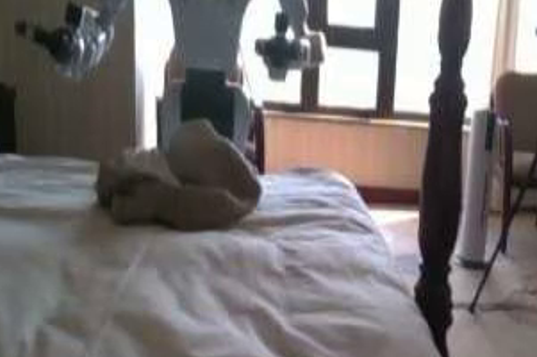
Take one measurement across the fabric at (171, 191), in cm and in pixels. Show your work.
Real span ≈ 29.3 cm
Edge pixels: (114, 219), (243, 157)
Apparent span = √((243 - 114)² + (219 - 157)²) = 143 px
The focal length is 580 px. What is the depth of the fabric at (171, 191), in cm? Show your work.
Distance from the camera = focal length · real span / apparent span = 580 · 29.3 / 143 = 118.8 cm
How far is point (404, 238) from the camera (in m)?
3.73
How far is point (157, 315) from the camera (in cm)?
72.5
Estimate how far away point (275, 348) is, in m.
0.70
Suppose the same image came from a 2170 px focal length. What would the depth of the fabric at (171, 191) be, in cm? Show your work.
Distance from the camera = focal length · real span / apparent span = 2170 · 29.3 / 143 = 444.6 cm
